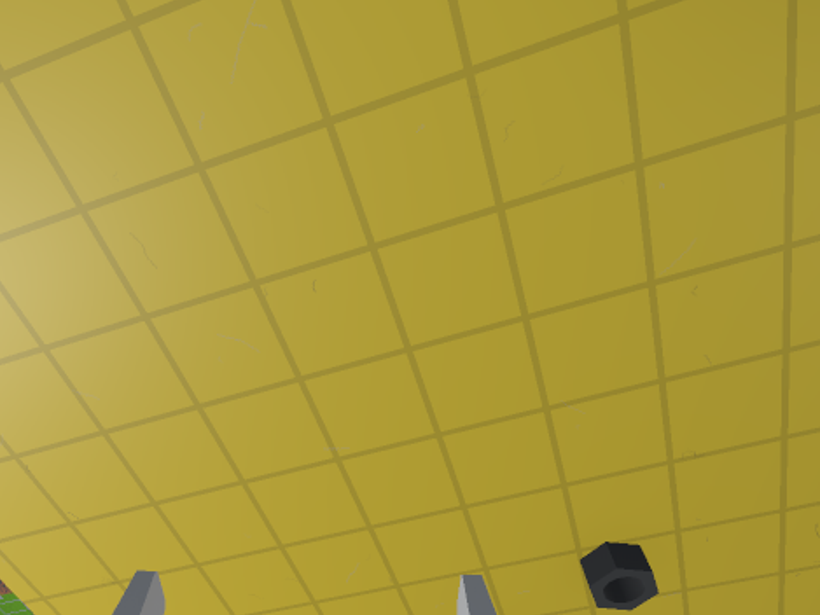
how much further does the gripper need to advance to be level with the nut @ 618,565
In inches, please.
1.6 in.
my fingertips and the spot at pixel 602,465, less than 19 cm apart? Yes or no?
Yes.
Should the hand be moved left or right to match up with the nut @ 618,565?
Right.
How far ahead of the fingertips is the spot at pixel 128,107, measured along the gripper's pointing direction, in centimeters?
5.4 cm.
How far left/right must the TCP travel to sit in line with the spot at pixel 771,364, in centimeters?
Right by 11.7 cm.
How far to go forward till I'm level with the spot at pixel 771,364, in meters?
0.052 m.
